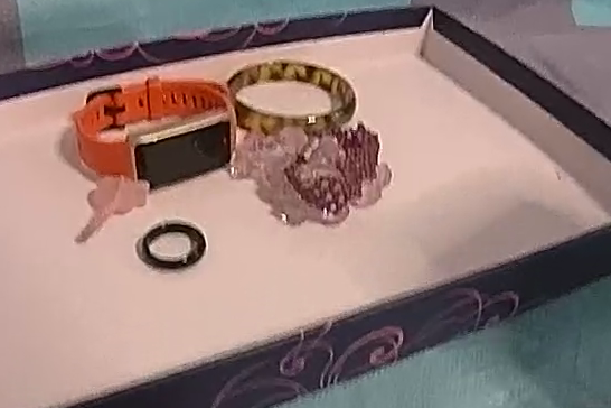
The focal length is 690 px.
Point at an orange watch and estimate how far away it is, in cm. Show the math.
Pixel: (160, 132)
Endpoints: (79, 150), (231, 115)
Apparent size = √((231 - 79)² + (150 - 115)²) = 156 px
Physical size ≈ 6.1 cm
Depth = focal length · physical size / apparent size = 690 · 6.1 / 156 = 27.0 cm
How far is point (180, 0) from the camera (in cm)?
36.0
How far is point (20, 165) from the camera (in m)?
0.270
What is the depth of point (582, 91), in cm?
35.8
